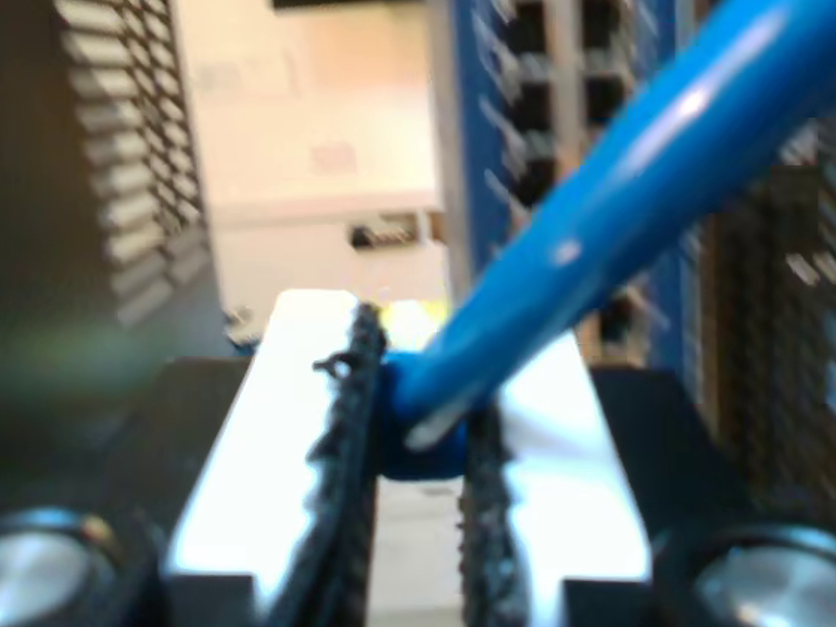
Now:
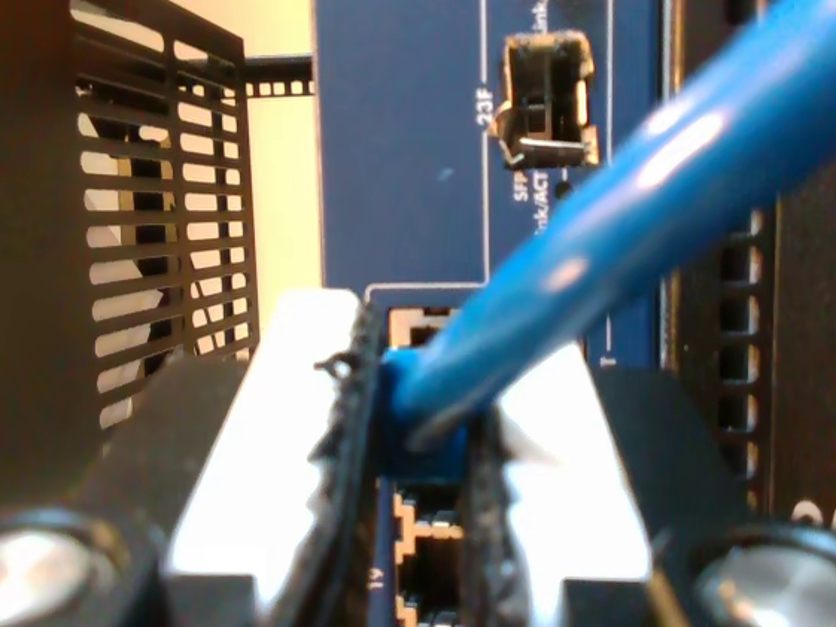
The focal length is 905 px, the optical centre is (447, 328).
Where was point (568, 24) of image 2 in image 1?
out of view
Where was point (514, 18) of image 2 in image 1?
out of view
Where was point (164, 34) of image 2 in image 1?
out of view
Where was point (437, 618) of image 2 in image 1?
hidden
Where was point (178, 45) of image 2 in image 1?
out of view
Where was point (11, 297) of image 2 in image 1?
[33, 139]
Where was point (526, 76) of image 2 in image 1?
out of view
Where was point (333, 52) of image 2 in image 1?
out of view
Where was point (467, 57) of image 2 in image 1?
out of view
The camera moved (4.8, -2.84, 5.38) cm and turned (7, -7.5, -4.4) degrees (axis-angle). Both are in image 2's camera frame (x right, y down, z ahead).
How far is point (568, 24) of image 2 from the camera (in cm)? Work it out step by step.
In image 1: out of view, so can't triangulate
Depth by eye ≈ 12.3 cm
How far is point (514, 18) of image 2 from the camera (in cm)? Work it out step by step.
In image 1: out of view, so can't triangulate
Depth by eye ≈ 12.3 cm
